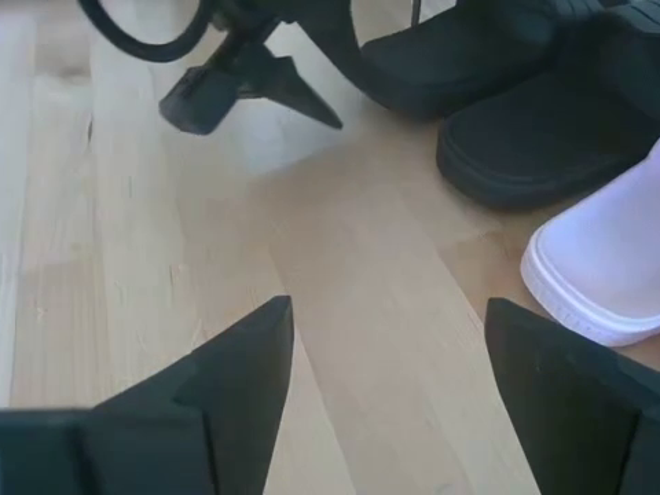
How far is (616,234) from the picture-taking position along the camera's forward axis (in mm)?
240

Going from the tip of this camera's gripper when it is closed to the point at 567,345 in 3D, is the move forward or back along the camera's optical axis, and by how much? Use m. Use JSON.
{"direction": "back", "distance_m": 0.034}

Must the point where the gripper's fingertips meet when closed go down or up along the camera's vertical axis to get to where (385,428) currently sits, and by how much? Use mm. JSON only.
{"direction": "down", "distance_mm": 69}

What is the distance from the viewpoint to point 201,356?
72 millimetres

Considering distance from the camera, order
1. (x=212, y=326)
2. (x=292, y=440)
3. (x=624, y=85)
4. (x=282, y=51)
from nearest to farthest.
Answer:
1. (x=292, y=440)
2. (x=212, y=326)
3. (x=624, y=85)
4. (x=282, y=51)

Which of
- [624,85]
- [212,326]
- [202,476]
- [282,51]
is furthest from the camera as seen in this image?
[282,51]

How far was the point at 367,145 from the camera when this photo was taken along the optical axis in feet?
1.100

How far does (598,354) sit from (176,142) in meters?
0.341

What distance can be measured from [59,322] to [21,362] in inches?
1.05

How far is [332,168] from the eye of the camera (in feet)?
1.058

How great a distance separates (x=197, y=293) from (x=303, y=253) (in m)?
0.067

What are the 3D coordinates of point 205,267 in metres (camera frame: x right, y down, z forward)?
(-0.076, 0.012, 0.277)

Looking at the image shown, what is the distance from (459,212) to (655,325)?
12.6cm

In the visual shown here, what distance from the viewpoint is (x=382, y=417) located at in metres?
0.215

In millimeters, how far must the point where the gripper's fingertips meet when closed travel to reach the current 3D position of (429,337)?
138

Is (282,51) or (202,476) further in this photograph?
(282,51)

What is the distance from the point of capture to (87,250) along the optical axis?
292 mm

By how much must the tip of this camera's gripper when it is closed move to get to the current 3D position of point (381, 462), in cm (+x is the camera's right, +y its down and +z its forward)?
(0.7, 8.2, 9.4)

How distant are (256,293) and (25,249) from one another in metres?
0.160

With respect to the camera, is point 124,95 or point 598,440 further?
point 124,95

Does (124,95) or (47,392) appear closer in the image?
(47,392)

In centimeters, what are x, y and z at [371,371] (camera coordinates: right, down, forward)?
(2.2, 6.5, 22.9)

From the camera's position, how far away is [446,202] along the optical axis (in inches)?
11.60

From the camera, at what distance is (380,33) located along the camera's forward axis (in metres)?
0.429

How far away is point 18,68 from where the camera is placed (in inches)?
17.10

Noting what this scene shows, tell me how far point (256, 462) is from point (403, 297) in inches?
7.29

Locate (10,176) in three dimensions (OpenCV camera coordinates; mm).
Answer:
(-238, -53, 341)
